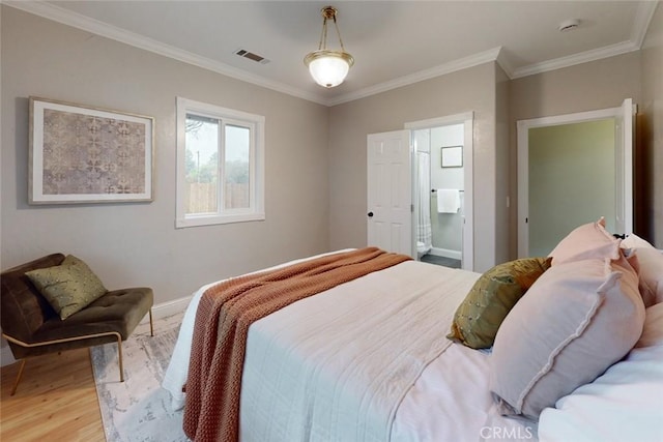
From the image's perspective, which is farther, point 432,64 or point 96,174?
point 432,64

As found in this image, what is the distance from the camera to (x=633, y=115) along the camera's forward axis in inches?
111

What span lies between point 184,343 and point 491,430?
152 cm

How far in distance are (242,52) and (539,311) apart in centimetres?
337

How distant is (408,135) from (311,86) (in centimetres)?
148

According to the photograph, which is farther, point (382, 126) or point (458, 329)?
point (382, 126)

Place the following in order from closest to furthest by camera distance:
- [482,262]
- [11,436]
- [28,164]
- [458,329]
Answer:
[458,329]
[11,436]
[28,164]
[482,262]

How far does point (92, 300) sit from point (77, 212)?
2.65 feet

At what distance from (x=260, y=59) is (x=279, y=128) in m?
0.93

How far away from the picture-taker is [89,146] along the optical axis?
8.32ft

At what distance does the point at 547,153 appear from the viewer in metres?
4.70

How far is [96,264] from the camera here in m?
2.64

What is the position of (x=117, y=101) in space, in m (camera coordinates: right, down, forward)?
(-1.92, -1.07, 2.71)

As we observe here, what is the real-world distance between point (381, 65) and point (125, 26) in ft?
8.13

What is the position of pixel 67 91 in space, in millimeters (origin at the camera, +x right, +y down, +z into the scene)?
(-2141, -1052, 2457)

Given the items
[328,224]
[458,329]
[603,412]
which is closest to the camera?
[603,412]

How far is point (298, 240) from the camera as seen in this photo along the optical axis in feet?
14.3

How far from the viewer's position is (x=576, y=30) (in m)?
2.68

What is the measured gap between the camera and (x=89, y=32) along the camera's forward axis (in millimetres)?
2561

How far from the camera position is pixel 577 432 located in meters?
0.59

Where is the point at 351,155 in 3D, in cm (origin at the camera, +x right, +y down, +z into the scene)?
(30, -96, 446)

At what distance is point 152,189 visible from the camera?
2.93 m

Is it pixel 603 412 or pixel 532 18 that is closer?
pixel 603 412
